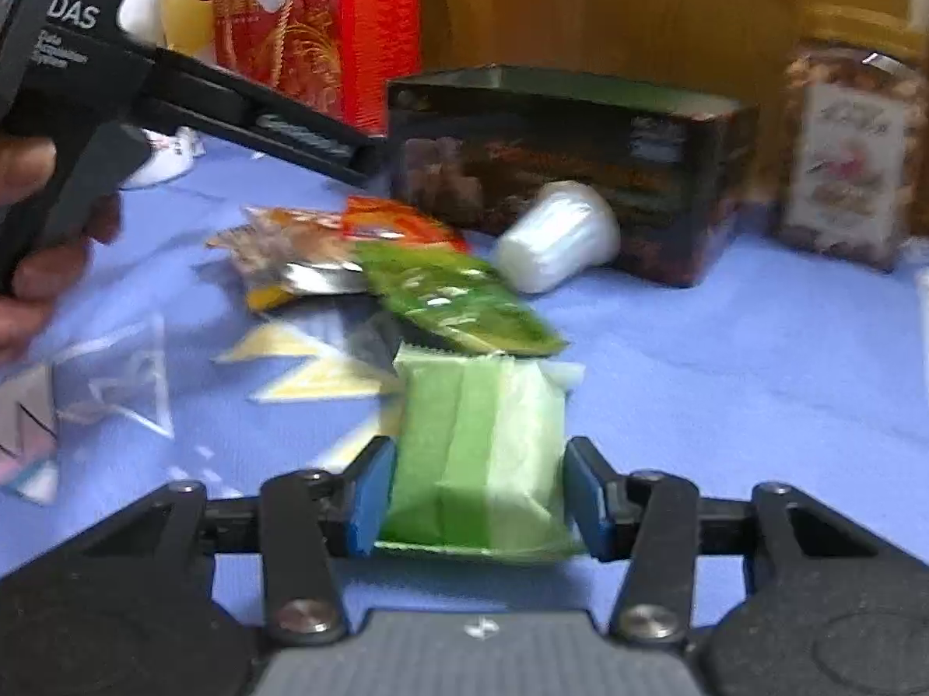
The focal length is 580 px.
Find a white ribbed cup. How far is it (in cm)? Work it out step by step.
Position in the image: (559, 246)
Edge pixels: (526, 211), (585, 270)
Size in the image = sqrt((585 - 526)^2 + (270 - 211)^2) = 83 px
True size ≈ 3.7 cm
Distance = focal length * true size / size in the image = 580 * 3.7 / 83 = 25.9 cm
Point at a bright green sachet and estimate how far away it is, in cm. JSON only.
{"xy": [462, 304], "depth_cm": 21.8}
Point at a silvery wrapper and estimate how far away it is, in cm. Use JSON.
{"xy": [291, 257], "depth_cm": 24.4}
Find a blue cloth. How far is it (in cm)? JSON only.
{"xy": [765, 374], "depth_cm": 19.5}
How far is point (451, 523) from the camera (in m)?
0.115
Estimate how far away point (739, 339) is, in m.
0.217
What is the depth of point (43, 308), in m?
0.153
